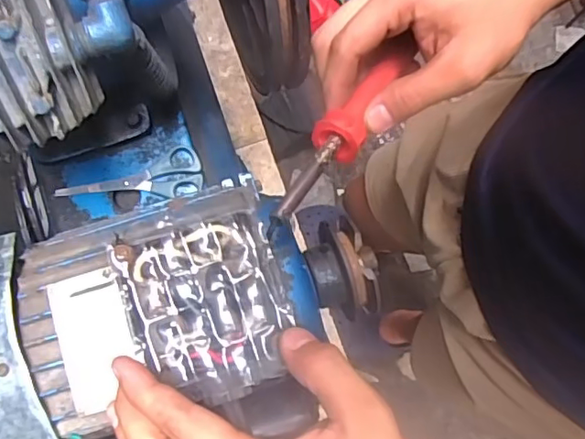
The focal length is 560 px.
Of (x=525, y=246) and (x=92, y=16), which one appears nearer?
(x=92, y=16)

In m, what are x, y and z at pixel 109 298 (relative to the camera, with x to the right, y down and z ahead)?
(-0.111, 0.048, 0.325)

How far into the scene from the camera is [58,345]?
32.0 centimetres

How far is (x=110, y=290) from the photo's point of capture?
32.6 cm

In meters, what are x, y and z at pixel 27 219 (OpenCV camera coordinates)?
(-0.337, 0.000, 0.678)

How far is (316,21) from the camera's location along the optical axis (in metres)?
1.311

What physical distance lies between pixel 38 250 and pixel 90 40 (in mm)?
140

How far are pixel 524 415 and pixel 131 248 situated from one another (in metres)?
0.409

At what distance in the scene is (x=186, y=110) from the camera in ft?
2.079

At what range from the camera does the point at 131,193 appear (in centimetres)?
55.6

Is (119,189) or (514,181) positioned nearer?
(514,181)

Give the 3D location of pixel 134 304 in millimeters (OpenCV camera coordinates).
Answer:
(-86, 46, 292)

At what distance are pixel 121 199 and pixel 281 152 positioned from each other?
0.807m

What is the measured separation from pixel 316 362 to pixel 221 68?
79.5 cm

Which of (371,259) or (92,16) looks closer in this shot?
(92,16)

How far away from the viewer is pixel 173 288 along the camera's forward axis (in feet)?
0.979

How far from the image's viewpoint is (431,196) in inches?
23.45

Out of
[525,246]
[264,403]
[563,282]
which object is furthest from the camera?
[525,246]

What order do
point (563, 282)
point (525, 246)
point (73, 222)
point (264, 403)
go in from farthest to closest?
point (73, 222) > point (525, 246) > point (563, 282) > point (264, 403)

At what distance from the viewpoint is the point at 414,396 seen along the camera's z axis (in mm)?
1322

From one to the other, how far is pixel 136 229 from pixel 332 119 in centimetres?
14.8

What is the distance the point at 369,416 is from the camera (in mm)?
254

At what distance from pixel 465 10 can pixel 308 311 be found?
0.193m
